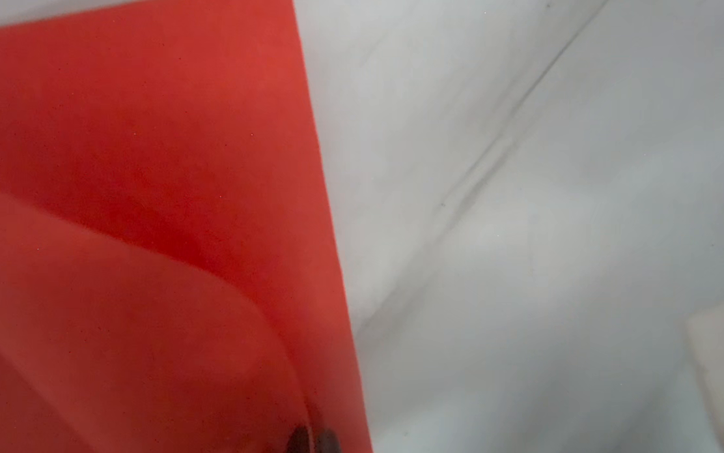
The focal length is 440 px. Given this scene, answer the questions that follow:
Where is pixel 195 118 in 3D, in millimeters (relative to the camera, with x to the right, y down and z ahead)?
(-31, -19, 77)

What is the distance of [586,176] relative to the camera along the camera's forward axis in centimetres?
11.6

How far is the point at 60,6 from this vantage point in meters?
0.065

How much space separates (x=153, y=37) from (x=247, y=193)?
3.1cm

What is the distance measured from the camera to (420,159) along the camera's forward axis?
9.6cm

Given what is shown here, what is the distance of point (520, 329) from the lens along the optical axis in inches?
4.61

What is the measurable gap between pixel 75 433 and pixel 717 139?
172 millimetres

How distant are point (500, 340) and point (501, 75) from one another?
0.060 meters

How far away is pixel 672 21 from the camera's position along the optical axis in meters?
0.119

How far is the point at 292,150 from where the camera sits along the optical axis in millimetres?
85

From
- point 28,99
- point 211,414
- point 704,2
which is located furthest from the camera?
point 704,2

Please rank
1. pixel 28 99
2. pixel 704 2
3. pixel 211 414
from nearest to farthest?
pixel 28 99 < pixel 211 414 < pixel 704 2

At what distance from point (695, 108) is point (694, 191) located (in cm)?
2.1

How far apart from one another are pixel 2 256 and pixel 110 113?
0.030 metres

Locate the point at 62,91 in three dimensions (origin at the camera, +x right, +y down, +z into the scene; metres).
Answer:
(-0.051, -0.021, 0.068)

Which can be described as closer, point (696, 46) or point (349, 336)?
point (349, 336)

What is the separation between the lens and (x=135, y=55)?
0.233 ft

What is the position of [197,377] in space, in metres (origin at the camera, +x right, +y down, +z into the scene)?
(-0.034, 0.029, 0.087)

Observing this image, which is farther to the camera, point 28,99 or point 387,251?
point 387,251

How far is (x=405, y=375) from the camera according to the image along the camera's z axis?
106 mm

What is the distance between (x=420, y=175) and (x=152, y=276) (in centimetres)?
5.8

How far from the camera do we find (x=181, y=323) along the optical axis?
0.276 ft
